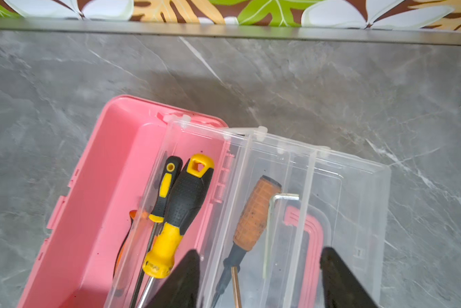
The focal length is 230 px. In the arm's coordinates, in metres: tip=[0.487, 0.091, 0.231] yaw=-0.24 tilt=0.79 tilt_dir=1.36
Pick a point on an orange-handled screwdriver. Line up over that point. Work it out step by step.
Orange-handled screwdriver: at (254, 215)
Going straight down, the gripper lands at: (259, 236)
Gap right in the image ≈ -0.004 m
Gap up in the image ≈ 0.017 m
Image right, in the arm's axes = (cos(yaw), sin(yaw)) = (cos(-0.24), sin(-0.24)) = (0.971, -0.238)
Image up, in the arm's axes = (-sin(yaw), cos(yaw)) = (0.238, 0.971)
Move = gap right * image right + gap up * image up = -0.004 * (0.971, -0.238) + 0.017 * (0.238, 0.971) = (0.000, 0.017) m
New position = tip + move = (0.487, 0.091) + (0.000, 0.017) = (0.487, 0.108) m
Length of the move = sqrt(0.000^2 + 0.017^2) = 0.017 m
Lined up before the move (within 0.02 m)? 0.017 < 0.02, so yes
